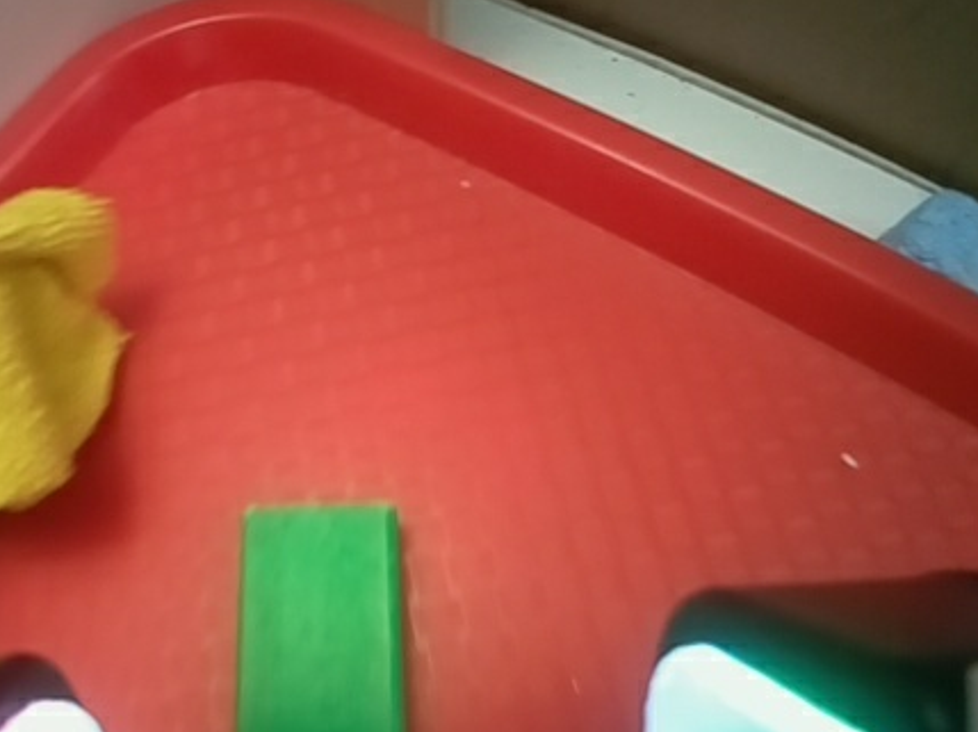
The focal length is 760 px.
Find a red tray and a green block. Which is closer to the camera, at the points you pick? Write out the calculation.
Red tray: at (630, 384), depth ~ 16.5 cm
Green block: at (320, 657), depth ~ 13.5 cm
Compare the depths: 13.5 < 16.5
Closer: green block
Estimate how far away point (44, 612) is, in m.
0.158
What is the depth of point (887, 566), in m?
0.148
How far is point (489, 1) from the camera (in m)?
0.216
